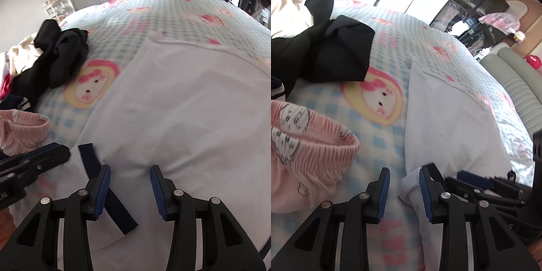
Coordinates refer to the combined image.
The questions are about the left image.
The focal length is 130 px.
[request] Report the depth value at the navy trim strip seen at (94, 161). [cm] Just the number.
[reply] 12.7
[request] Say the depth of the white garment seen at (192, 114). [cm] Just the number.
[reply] 13.8
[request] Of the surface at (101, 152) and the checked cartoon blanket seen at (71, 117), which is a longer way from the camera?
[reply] checked cartoon blanket seen at (71, 117)
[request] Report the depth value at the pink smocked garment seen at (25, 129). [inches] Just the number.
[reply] 5.2
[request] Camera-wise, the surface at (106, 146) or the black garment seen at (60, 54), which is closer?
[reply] surface at (106, 146)
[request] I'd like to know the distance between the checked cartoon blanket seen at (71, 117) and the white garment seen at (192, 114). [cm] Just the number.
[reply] 16.5
